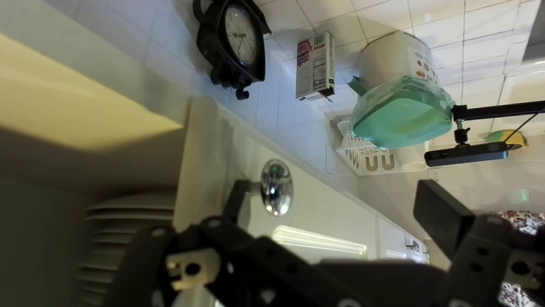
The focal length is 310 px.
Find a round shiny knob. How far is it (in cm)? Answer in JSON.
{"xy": [277, 182], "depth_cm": 16.2}
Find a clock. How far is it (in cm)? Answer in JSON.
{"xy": [233, 28], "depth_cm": 64.9}
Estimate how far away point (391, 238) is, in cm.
54.9
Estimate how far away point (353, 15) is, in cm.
73.5
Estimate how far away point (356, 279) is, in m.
0.088
